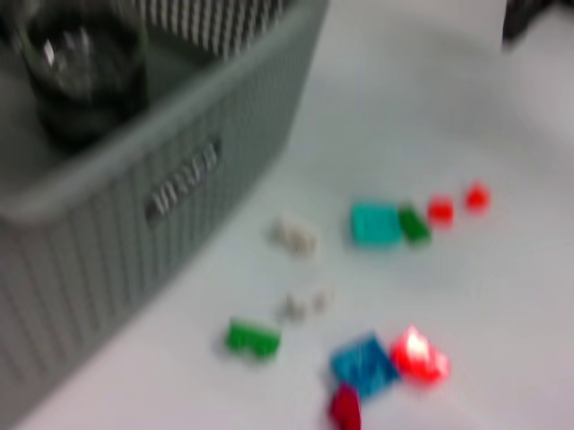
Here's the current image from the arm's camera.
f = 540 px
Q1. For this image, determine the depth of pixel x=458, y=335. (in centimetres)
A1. Approximately 35.4 centimetres

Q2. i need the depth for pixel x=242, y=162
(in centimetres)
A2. Approximately 33.3 centimetres

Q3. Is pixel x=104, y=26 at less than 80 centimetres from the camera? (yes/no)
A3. Yes

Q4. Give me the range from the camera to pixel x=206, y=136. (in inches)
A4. Approximately 10.4 inches

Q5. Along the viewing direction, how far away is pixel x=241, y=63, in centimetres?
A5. Approximately 23.9 centimetres

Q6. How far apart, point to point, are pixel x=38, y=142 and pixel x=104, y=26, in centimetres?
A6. Approximately 10.1 centimetres

